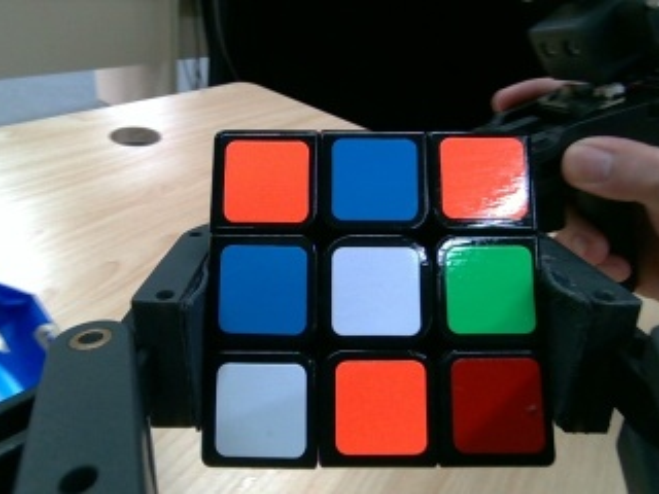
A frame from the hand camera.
1. depth from camera for the scrambled colour cube located at (x=375, y=299)
I need it in centimetres. Round it.
8 centimetres
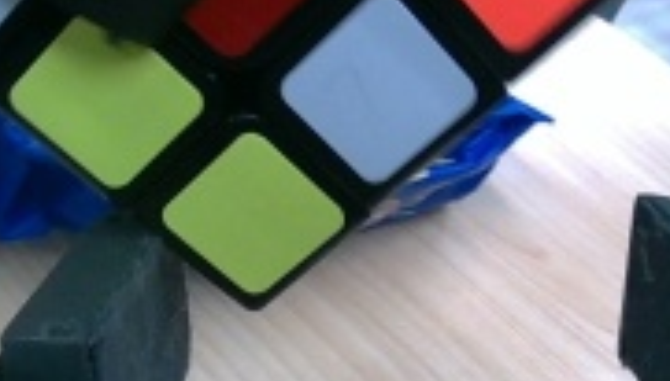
2. depth from camera for the surface at (x=579, y=216)
I need it in centimetres. Round it.
33 centimetres
